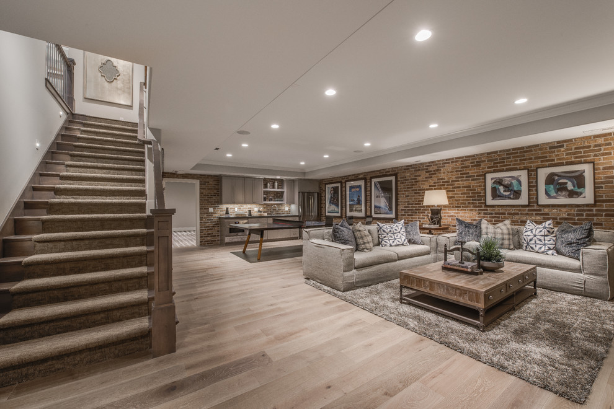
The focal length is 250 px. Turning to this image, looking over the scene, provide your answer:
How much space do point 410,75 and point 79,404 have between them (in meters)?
3.51

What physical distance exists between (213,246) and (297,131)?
4693 millimetres

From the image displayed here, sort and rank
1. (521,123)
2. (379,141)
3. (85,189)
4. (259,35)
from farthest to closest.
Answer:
(379,141) → (521,123) → (85,189) → (259,35)

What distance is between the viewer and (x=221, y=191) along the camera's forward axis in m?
7.77

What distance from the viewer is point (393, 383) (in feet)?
5.44

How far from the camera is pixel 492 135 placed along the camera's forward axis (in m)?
4.04

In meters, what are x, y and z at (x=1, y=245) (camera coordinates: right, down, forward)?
(-2.61, 0.35, 2.15)

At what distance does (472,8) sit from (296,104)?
1.95m

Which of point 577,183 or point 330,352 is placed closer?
point 330,352

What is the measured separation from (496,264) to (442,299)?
71cm

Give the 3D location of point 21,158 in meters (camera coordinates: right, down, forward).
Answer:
(-2.88, -0.47, 2.54)

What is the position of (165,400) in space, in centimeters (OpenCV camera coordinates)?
(-85, 118, 151)

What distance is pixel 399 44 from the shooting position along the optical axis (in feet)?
6.43

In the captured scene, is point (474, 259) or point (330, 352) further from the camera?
point (474, 259)

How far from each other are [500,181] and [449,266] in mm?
2840

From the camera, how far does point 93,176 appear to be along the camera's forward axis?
3.27m

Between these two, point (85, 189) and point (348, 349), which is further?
point (85, 189)

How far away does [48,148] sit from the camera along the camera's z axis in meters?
3.24

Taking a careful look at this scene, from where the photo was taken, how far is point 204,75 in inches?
86.3

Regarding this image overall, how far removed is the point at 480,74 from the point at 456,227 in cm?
329

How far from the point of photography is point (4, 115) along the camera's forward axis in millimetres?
2250

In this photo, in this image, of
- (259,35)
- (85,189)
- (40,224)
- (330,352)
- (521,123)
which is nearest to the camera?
(259,35)

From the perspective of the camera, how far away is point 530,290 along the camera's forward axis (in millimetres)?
3213
